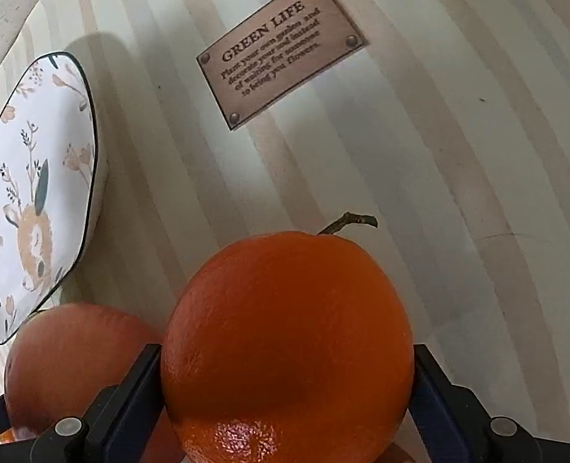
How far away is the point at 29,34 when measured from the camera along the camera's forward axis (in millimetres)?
255

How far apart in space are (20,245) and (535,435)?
14.05 inches

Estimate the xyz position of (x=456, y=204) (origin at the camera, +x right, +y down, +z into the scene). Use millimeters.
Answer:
(64, -11, 131)

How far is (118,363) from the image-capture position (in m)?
0.13

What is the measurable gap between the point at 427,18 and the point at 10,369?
232 millimetres

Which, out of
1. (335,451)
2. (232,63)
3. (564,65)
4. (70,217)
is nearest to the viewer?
(335,451)

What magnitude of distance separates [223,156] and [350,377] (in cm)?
12.1

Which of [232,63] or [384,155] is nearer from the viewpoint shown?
[384,155]

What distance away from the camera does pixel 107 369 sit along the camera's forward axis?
0.13 m

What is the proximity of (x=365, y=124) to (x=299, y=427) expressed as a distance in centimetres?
11.3

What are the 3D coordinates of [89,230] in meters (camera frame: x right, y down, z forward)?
(-0.105, -0.002, 0.186)

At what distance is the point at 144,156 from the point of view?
193mm

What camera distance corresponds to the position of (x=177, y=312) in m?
0.10

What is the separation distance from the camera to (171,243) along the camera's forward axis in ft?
0.62

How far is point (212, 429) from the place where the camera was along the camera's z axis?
0.08 metres

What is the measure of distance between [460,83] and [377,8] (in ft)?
0.16

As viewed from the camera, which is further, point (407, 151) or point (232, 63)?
point (232, 63)

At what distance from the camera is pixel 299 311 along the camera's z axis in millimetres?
84

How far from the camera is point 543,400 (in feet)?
0.39

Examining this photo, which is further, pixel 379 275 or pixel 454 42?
pixel 454 42

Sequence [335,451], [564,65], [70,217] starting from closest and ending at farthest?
1. [335,451]
2. [564,65]
3. [70,217]

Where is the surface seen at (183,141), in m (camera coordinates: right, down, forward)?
(-0.050, -0.045, 0.181)

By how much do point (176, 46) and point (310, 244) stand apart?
0.15 meters
